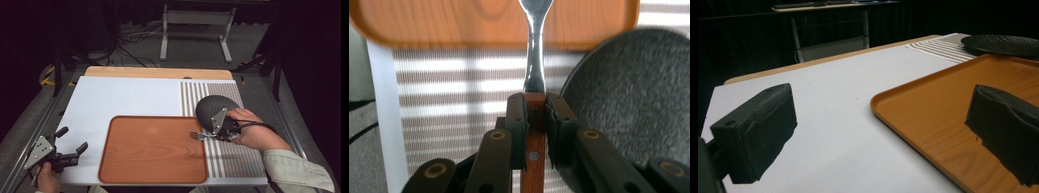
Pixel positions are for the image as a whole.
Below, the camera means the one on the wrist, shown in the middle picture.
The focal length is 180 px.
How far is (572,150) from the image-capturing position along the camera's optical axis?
75 millimetres

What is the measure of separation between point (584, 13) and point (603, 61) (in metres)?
0.055

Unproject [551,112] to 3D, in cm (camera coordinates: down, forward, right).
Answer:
(0.8, 8.6, 1.6)

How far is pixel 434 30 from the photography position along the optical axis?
163mm

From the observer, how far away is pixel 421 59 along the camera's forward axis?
167 millimetres

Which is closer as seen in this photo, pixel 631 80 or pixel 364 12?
pixel 364 12

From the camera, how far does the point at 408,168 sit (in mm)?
182

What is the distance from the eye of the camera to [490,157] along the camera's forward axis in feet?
0.192

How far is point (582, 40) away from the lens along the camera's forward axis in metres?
0.187

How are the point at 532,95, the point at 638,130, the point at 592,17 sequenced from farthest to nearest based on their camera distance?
1. the point at 638,130
2. the point at 592,17
3. the point at 532,95

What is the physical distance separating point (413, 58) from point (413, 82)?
23 mm

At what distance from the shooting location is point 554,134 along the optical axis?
80 millimetres

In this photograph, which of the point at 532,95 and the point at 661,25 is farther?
the point at 661,25

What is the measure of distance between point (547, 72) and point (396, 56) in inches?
5.83

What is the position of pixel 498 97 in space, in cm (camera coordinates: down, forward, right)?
(0.1, 18.5, -2.1)

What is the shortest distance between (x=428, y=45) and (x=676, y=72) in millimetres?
267

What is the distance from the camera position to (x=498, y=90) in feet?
0.602
